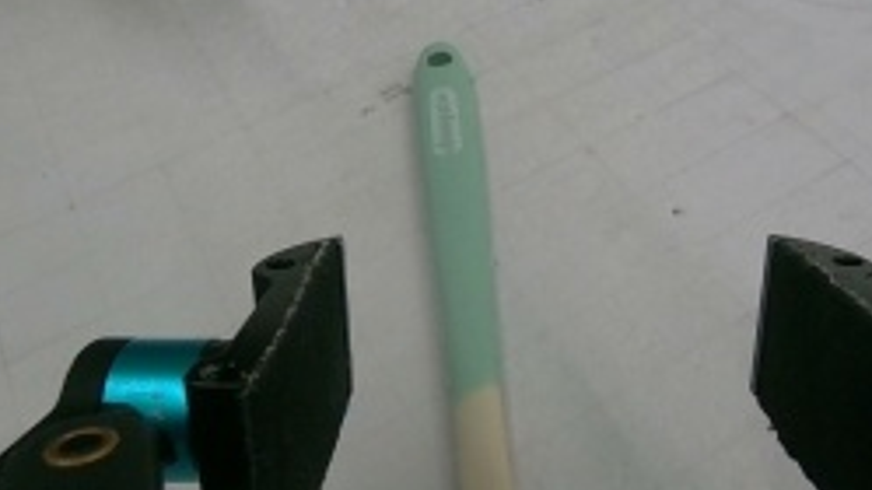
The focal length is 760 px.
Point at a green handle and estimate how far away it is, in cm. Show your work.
Location: (453, 155)
Opposite edges: (432, 225), (488, 218)
Size in pixels = √((488 - 432)² + (225 - 218)²) = 56 px
Real size ≈ 1.3 cm
Distance from the camera = focal length × real size / size in pixels = 760 × 1.3 / 56 = 17.6 cm
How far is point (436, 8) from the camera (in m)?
0.23
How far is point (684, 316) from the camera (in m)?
0.16
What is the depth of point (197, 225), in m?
0.19
